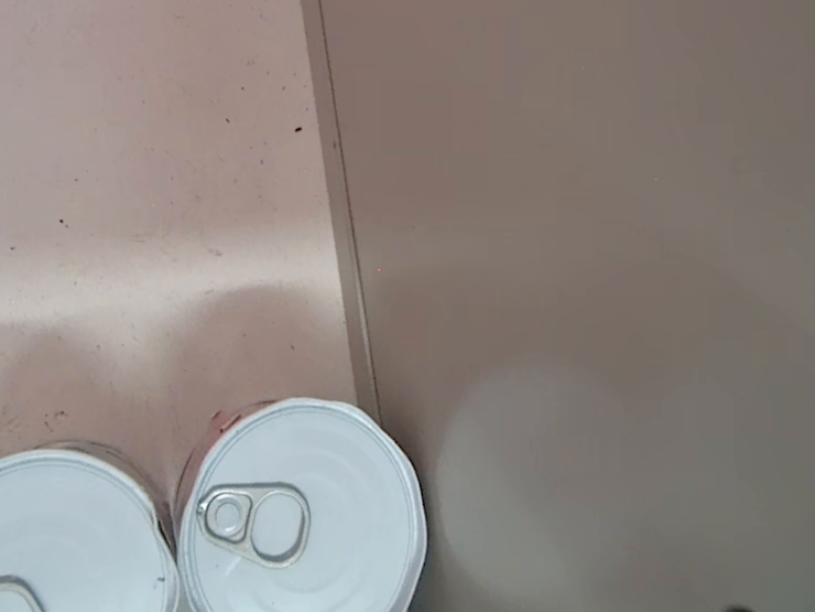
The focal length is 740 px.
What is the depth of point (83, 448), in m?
0.260
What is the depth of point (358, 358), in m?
0.292
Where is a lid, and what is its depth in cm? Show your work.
Position in the image: (305, 519)
Endpoints: (189, 500), (418, 577)
Size in the image = √((418 - 189)² + (577 - 500)²) = 242 px
Real size ≈ 7.3 cm
Depth = focal length × real size / size in the image = 740 × 7.3 / 242 = 22.3 cm
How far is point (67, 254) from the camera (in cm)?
27.9
